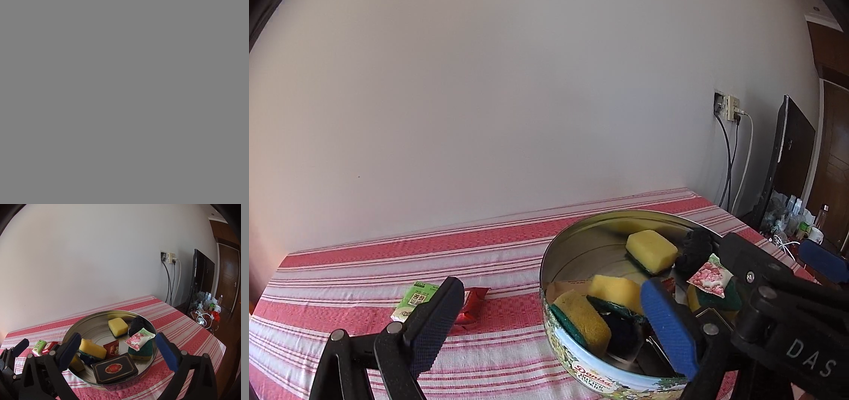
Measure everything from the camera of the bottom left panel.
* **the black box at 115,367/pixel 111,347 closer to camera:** the black box at 115,367
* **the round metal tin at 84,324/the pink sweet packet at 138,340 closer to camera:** the pink sweet packet
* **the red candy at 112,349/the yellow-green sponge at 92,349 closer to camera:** the yellow-green sponge
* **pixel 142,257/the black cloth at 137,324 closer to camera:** the black cloth at 137,324
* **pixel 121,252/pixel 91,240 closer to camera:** pixel 91,240
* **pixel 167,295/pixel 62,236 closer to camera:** pixel 62,236
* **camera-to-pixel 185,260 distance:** 0.626 m
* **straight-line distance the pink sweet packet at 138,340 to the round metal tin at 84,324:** 0.199 m
